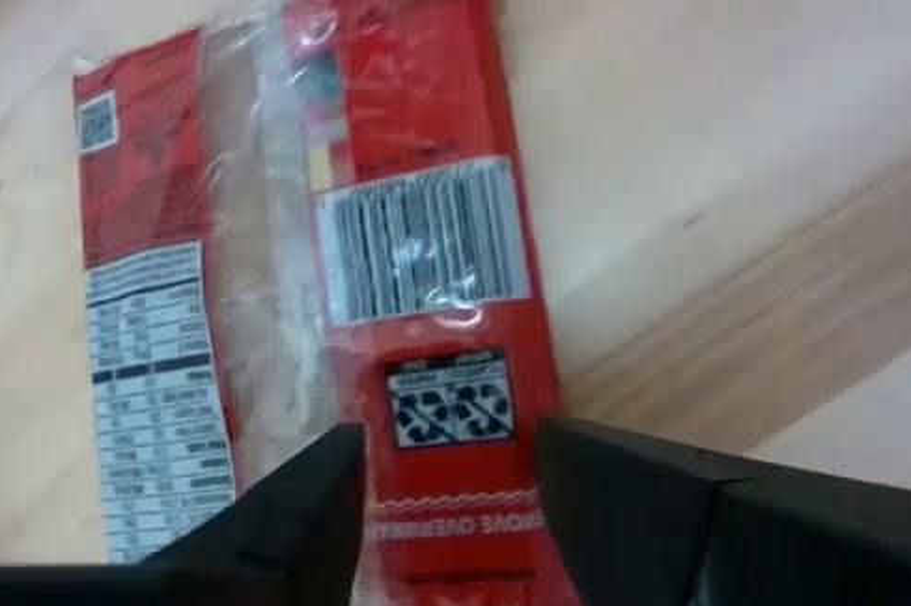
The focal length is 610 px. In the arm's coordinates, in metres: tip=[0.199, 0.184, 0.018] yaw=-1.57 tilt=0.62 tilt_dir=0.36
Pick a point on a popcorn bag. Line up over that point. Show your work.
Popcorn bag: pixel (316, 289)
Going straight down, the gripper lands at: (445, 447)
Gap right in the image: about -0.023 m
Gap up in the image: about 0.029 m
Image right, in the arm's axes = (cos(yaw), sin(yaw)) = (cos(-1.57), sin(-1.57)) = (0.001, -1.000)
Image up, in the arm's axes = (-sin(yaw), cos(yaw)) = (1.000, 0.001)
Move = gap right * image right + gap up * image up = -0.023 * (0.001, -1.000) + 0.029 * (1.000, 0.001) = (0.029, 0.023) m
Goal = tip + move = (0.199, 0.184) + (0.029, 0.023) = (0.228, 0.207) m
Length of the move = sqrt(0.029^2 + 0.023^2) = 0.037 m
Lined up to begin with (within 0.02 m)? 0.037 >= 0.02, so no
